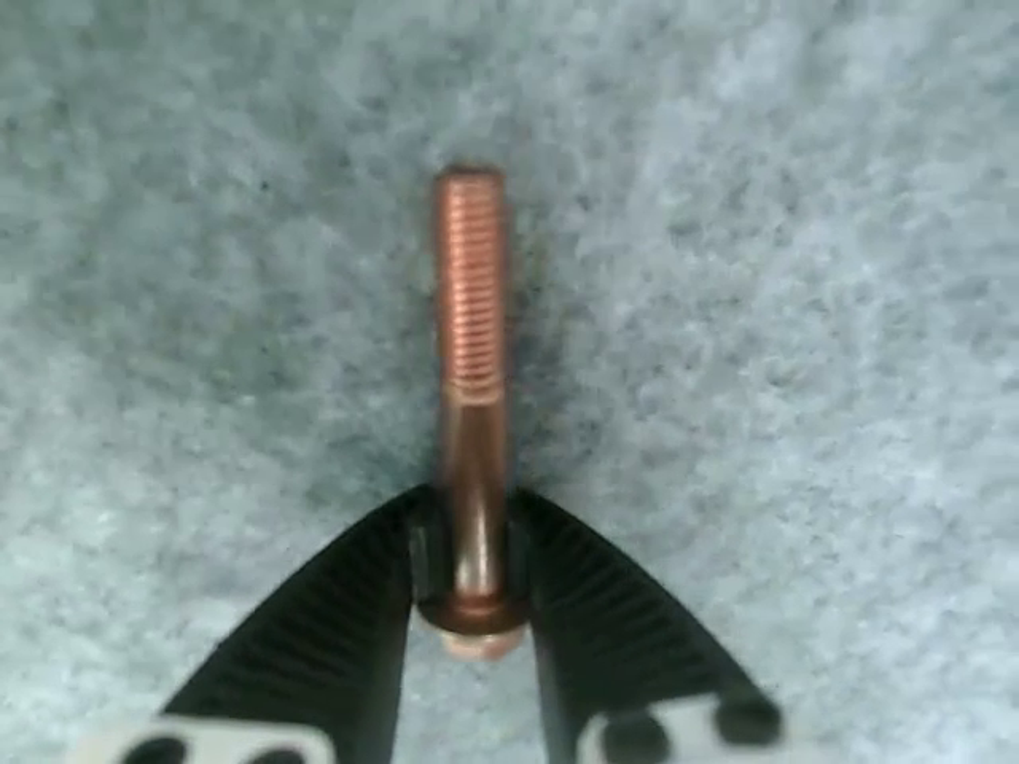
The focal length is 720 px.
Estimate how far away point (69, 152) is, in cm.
9.3
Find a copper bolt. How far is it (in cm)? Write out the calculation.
Location: (480, 621)
Edge pixels: (476, 169), (476, 656)
Size in pixels = 656 − 169 = 487 px
Physical size ≈ 7.4 cm
Distance from the camera = focal length × physical size ÷ size in pixels = 720 × 7.4 ÷ 487 = 10.9 cm
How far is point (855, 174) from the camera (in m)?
0.10
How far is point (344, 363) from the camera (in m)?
0.11
